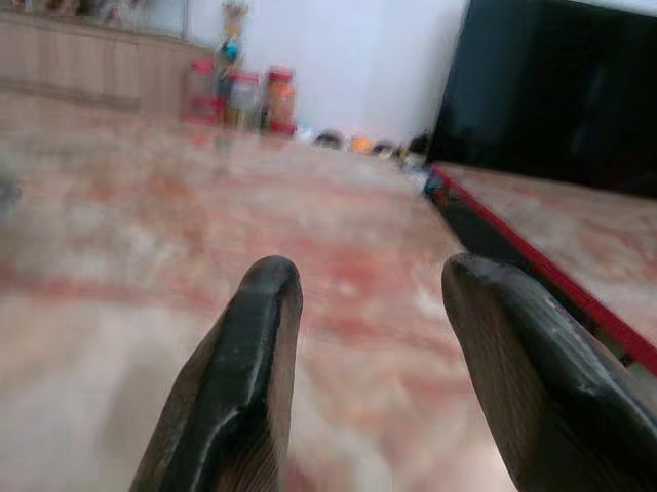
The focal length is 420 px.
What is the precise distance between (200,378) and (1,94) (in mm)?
799

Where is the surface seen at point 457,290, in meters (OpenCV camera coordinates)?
(0.029, 0.011, 0.092)

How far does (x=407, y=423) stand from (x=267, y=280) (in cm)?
13.1

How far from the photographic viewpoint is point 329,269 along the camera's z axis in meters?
0.315

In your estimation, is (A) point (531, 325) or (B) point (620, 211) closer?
(A) point (531, 325)

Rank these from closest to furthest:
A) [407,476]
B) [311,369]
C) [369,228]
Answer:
[407,476] < [311,369] < [369,228]

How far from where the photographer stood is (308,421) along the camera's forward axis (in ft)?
0.565

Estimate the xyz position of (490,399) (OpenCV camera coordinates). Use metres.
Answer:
(0.030, 0.029, 0.077)

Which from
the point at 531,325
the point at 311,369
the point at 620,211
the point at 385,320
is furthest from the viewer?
the point at 620,211

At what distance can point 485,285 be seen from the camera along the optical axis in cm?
7.7

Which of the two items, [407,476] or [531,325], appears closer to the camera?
[531,325]

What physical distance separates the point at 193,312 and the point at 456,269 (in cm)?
17.6

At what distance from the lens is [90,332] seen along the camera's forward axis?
19.9cm

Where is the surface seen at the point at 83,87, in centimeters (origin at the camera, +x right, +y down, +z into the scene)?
(-70.2, -44.3, 117.9)

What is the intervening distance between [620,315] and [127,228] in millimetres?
427

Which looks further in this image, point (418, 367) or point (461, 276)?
point (418, 367)

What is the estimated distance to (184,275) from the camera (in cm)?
26.6

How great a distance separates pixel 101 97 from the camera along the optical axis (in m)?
1.188

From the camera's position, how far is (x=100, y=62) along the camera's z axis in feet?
3.780

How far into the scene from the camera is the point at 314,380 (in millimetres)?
197

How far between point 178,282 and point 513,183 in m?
0.816

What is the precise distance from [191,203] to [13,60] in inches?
46.16

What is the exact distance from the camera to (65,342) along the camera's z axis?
0.620 feet
